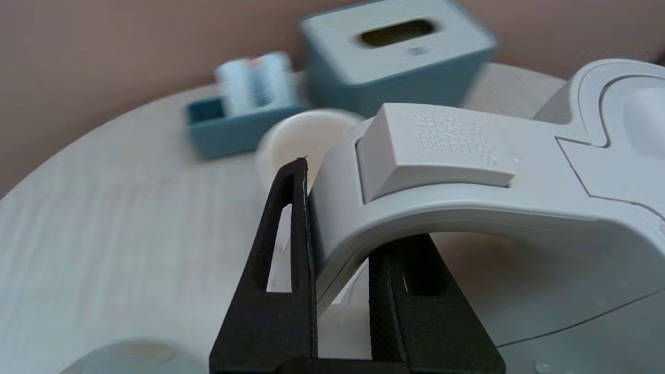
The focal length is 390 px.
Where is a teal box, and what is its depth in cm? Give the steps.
Position in the image: (400, 48)
Endpoints: (307, 65), (495, 40)
Apparent span = √((495 − 307)² + (65 − 40)²) = 190 px
Actual span ≈ 19.4 cm
Depth = focal length × actual span ÷ apparent span = 390 × 19.4 ÷ 190 = 39.8 cm
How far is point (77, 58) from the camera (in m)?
0.42
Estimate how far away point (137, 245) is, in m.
0.36
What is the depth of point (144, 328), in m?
0.32
